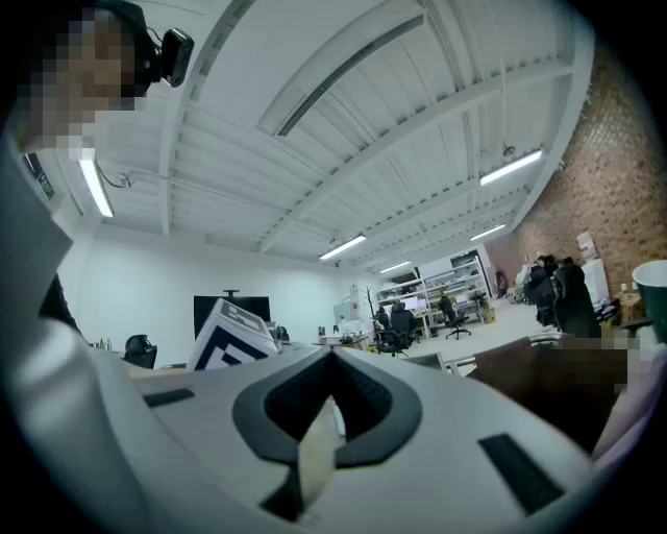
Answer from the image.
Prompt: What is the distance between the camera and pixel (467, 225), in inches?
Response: 147.9

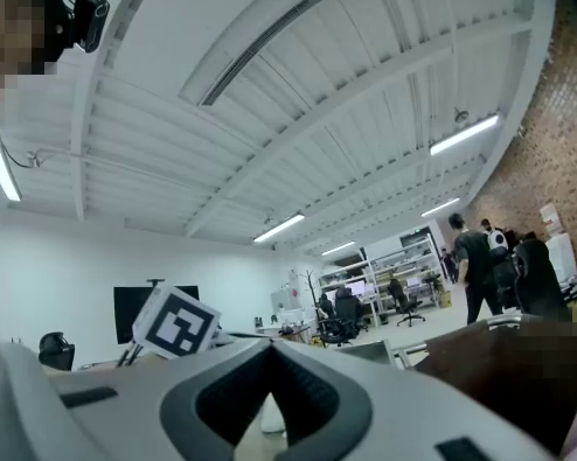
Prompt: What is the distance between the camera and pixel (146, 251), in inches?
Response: 101.1

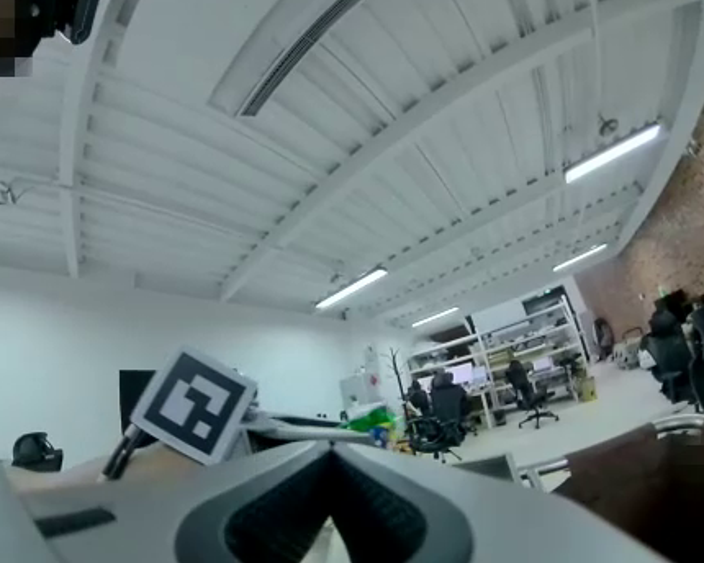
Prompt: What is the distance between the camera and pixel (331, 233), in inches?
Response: 112.7

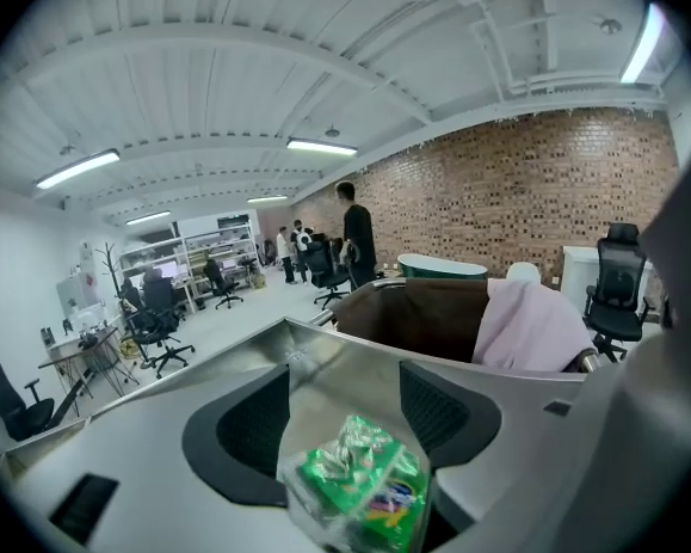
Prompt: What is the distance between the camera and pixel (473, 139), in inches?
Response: 86.7

